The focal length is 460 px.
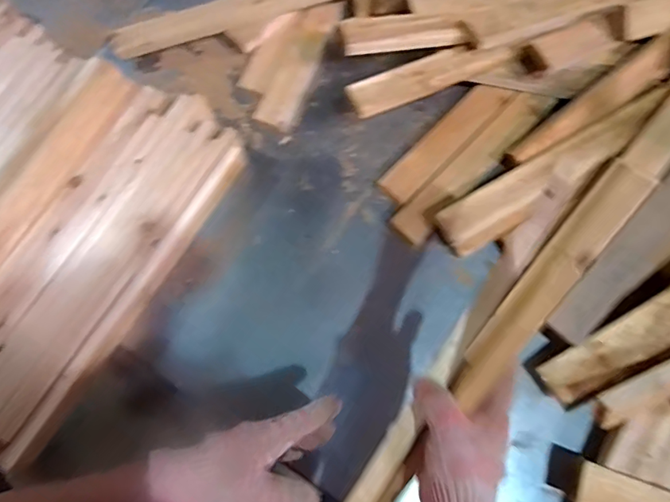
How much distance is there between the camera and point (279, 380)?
2.004ft

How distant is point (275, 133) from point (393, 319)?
1.132ft

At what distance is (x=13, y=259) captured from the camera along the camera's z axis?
0.612 meters

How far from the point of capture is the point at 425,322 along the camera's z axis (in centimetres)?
63.6

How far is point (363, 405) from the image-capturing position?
23.92 inches

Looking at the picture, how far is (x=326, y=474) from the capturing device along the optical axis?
0.582 metres

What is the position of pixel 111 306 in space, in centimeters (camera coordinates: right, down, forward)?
(-29.7, 7.4, 59.6)

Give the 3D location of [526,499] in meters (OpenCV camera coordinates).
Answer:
(0.246, 0.319, 0.594)

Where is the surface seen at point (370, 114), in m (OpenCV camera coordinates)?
(0.051, -0.194, 0.649)

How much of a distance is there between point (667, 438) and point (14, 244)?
2.886 feet

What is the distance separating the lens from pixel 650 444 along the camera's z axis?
1.858 ft

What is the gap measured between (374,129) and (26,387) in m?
0.611

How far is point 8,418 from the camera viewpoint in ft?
1.837

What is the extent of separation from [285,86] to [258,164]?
145 millimetres

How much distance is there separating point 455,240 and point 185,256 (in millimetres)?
392

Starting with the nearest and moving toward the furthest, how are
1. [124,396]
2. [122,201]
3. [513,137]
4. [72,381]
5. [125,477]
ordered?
[125,477] < [72,381] < [122,201] < [513,137] < [124,396]

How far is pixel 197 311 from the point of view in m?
0.638

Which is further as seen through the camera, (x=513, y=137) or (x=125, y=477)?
(x=513, y=137)

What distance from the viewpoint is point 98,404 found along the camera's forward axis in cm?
127.8

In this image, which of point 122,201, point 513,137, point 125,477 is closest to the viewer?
point 125,477

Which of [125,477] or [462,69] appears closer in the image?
[125,477]

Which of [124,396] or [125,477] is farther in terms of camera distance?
[124,396]

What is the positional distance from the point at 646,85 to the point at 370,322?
0.535m
